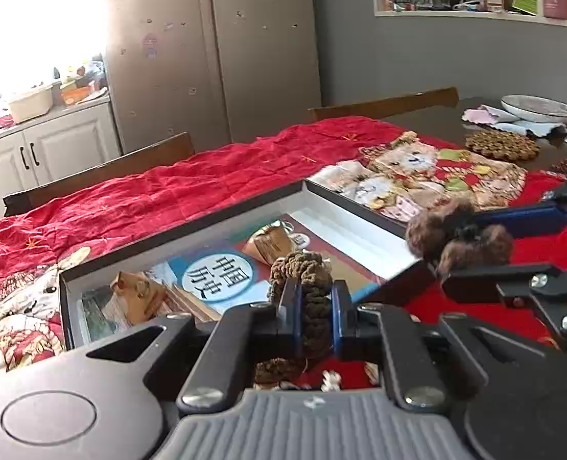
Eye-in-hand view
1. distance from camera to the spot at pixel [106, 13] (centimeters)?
112.8
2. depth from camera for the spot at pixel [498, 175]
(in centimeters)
50.6
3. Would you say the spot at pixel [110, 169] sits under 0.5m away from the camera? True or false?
false
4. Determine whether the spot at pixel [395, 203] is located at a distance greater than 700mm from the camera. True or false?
false
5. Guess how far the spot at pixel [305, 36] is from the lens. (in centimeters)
153.8
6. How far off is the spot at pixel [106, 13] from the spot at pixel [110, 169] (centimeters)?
79.3
